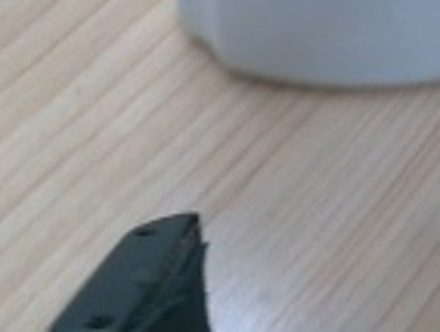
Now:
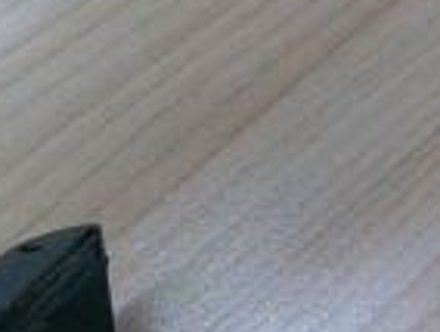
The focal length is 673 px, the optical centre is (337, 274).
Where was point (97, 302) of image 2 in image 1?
on the gripper
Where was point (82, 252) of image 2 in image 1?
on the gripper
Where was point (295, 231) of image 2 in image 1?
out of view
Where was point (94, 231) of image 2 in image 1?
on the gripper
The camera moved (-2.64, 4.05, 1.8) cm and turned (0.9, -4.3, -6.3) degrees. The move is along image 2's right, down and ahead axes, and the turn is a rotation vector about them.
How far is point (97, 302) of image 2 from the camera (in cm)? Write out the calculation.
Same point in image 1: it moves with the camera, so can't triangulate
Depth by eye ≈ 8.7 cm
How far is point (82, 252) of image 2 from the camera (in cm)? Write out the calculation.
Same point in image 1: it moves with the camera, so can't triangulate
Depth by eye ≈ 8.6 cm
